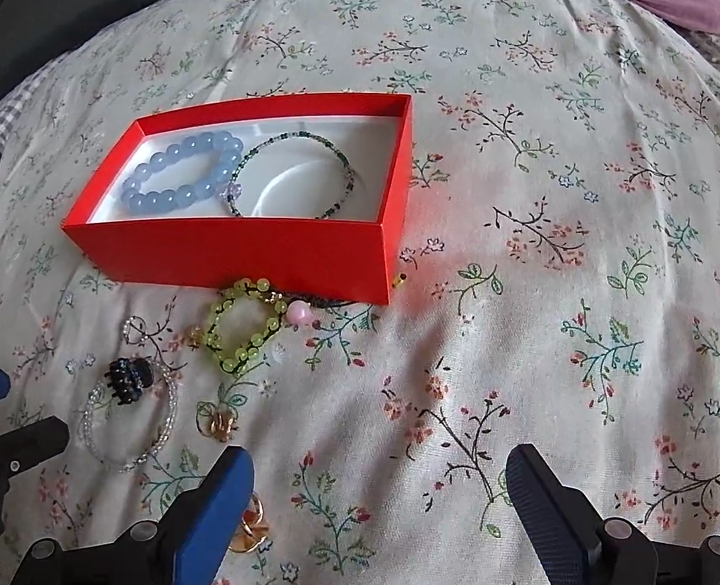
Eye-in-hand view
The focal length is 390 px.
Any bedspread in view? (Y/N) Y.
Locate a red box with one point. [239, 253]
